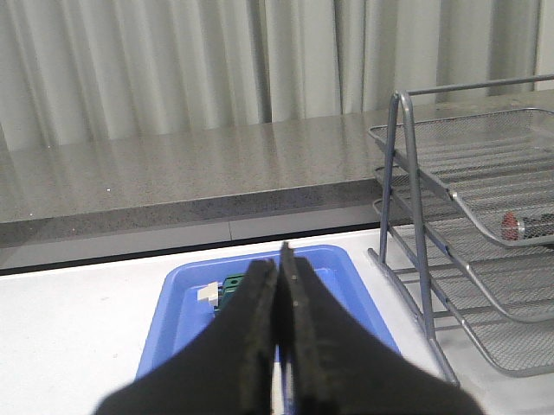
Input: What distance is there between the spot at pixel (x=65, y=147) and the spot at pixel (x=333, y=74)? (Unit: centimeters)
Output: Around 77 centimeters
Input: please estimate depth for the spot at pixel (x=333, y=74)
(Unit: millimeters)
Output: Around 1165 millimeters
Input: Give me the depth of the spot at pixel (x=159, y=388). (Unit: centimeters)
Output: Around 6 centimeters
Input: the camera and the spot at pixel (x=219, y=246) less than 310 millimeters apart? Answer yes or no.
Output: No
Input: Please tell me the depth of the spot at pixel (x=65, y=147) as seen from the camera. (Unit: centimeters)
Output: Around 119 centimeters
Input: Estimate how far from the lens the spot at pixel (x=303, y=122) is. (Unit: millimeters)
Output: Around 1197 millimeters
